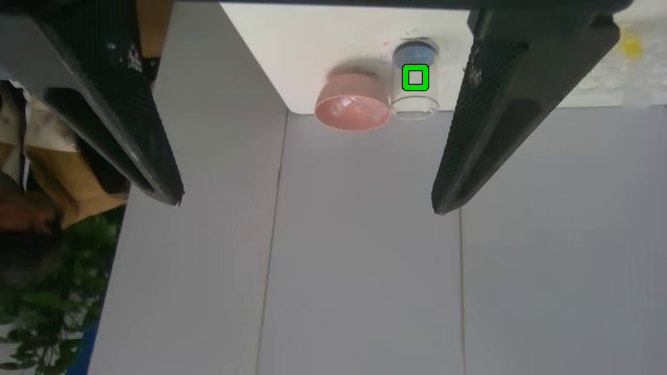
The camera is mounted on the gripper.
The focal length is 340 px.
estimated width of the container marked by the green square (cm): 7
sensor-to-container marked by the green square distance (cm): 53
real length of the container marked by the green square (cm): 13
